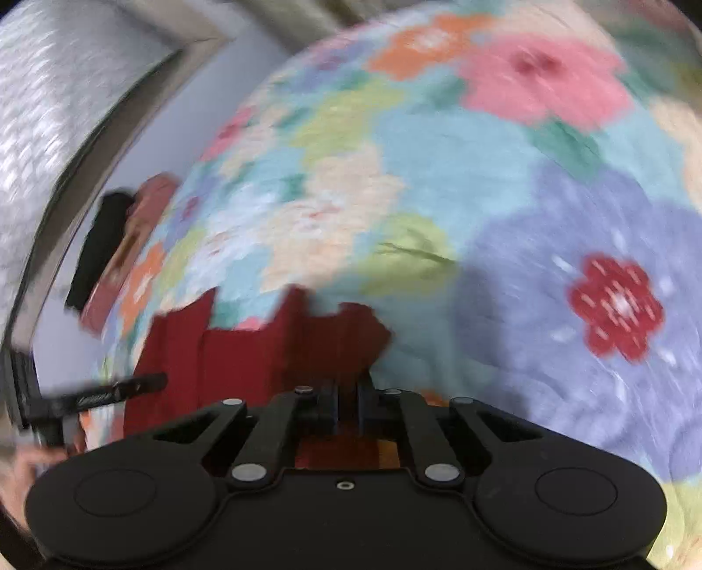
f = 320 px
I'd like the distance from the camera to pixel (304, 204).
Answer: 28.0 centimeters.
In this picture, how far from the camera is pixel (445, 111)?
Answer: 20.7 centimeters.
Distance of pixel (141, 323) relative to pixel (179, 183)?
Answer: 39.5 centimeters.
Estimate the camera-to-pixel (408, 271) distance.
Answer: 17.5 centimeters.
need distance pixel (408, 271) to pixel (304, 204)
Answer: 14.4 centimeters.
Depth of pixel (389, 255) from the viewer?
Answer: 18.9 centimeters.
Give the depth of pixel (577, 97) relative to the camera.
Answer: 13.8 centimeters.
